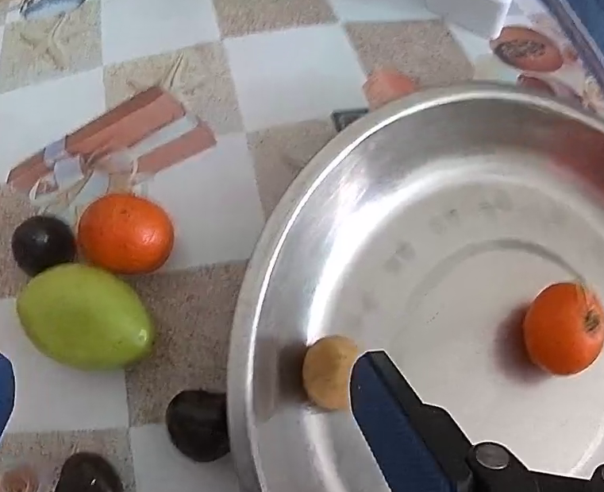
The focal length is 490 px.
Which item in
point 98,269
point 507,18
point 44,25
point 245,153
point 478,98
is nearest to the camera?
point 98,269

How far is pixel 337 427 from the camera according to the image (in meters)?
0.17

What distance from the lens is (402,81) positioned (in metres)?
0.24

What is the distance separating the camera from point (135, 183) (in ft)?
0.69

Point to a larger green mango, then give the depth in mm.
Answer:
(86, 315), 153 mm

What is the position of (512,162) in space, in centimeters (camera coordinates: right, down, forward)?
(10.2, -3.7, 21.4)

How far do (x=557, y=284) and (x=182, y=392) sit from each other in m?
0.15

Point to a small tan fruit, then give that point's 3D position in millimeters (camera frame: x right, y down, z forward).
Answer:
(330, 369), at (11, 42, 165)

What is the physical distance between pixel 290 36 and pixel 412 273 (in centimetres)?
13.9

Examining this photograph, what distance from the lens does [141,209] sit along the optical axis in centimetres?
17.0

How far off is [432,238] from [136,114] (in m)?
0.15

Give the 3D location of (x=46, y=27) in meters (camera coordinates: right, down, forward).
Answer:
(-0.149, -0.134, 0.244)

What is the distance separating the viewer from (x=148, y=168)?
0.21 m

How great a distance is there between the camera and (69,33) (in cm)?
24.2

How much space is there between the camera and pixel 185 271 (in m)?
0.20

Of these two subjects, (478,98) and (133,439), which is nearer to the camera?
(133,439)

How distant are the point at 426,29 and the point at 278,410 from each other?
0.22m

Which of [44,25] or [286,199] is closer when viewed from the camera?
[286,199]

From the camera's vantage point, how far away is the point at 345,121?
0.740ft
